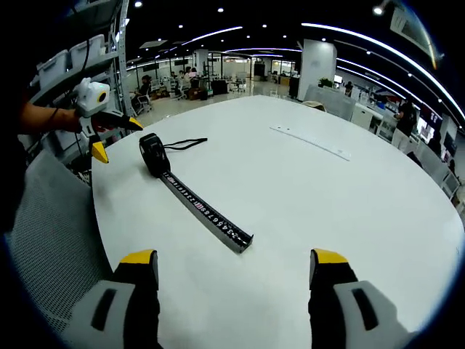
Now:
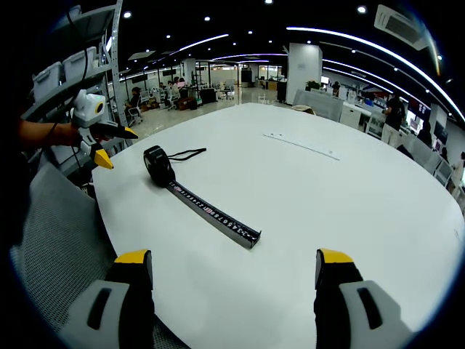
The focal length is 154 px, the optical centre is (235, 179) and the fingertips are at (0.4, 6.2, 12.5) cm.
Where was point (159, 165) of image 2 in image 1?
[153, 154]
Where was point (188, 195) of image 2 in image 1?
[180, 188]
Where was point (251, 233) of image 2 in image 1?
[242, 236]
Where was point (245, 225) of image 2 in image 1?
[237, 227]
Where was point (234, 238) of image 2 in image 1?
[223, 240]
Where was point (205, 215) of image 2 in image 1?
[195, 211]
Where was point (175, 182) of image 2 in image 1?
[169, 173]
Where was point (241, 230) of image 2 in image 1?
[232, 231]
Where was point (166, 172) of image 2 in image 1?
[160, 162]
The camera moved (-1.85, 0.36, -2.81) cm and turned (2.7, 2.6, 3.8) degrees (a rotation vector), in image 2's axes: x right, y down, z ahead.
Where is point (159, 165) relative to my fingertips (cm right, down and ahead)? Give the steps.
In image 1: (153, 154)
Lens distortion: too large to triangulate
Depth by eye ≈ 30.7 cm
Right of the camera ≈ -16.5 cm
Down from the camera ≈ -3.2 cm
From the fingertips = (right, down, depth) − fingertips = (-16.5, -3.2, 30.7) − (0.4, 6.2, 12.5) = (-16.9, -9.4, 18.2) cm
Between the fingers? no
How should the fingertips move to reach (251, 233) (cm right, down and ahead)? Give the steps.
In image 1: (242, 236)
Lens distortion: small
With the camera's turn undone = (242, 236) rotated by (-2.7, -2.6, -3.8) degrees = (239, 244)
Shift in x = 239 − 251 = -12 px
Pixels from centre = 239 − 235 = 4 px
Depth = (focal length × move right − pixels from centre × move ahead) / shift = (154 × (-1.85) − 4 × (-2.81)) / (-12) = (-284.9 − (-11.24)) / (-12) = -273.66 / (-12) = 22.8 cm
Right of the camera ≈ 2.6 cm
Down from the camera ≈ 8.3 cm
From the fingertips = (right, down, depth) − fingertips = (2.6, 8.3, 22.8) − (0.4, 6.2, 12.5) = (2.2, 2.1, 10.3) cm
Between the fingers? no
